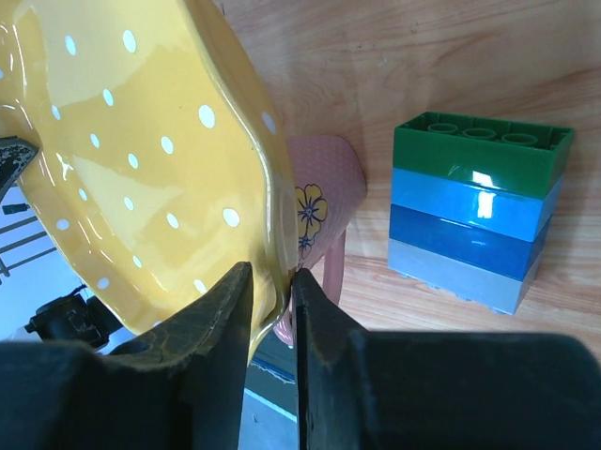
Find the difference in distance from the camera, the spot at pixel (480,232) versus the spot at pixel (202,307). [m] ~0.075 m
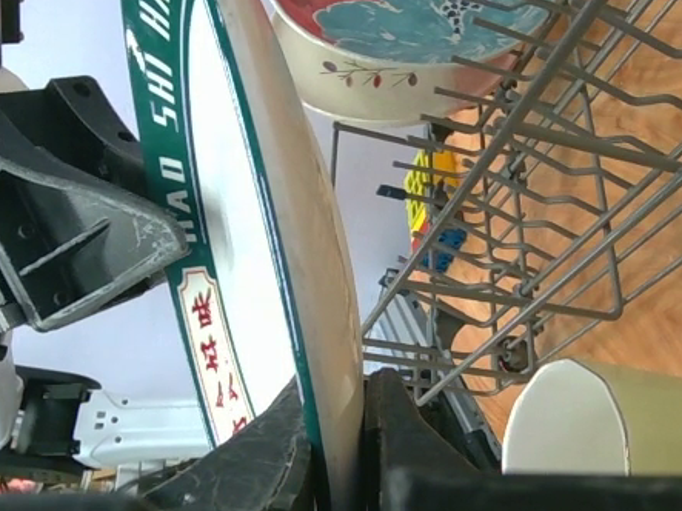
Find the difference in distance from the camera, the spot at pixel (635,203) versus the spot at pixel (17,267). [m] ~0.133 m
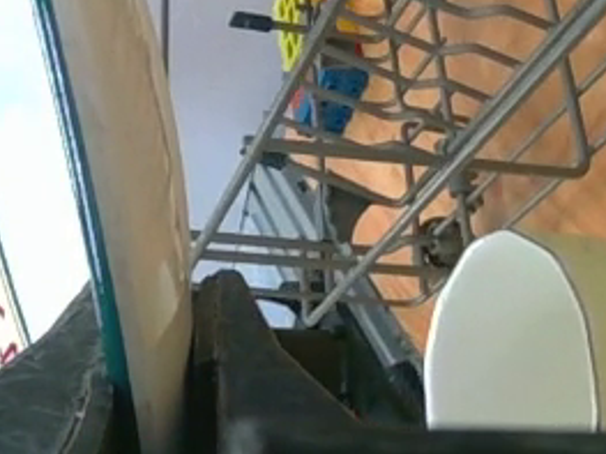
Find the difference in distance from the camera, the spot at pixel (303,411) versus the spot at pixel (339,450). [m] ~0.052 m
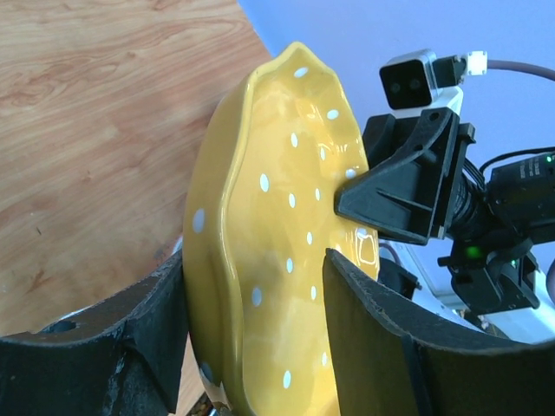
Find the difference in distance from the camera, the spot at pixel (29,41) versus the spot at pixel (328,294). [m] ~0.247 m
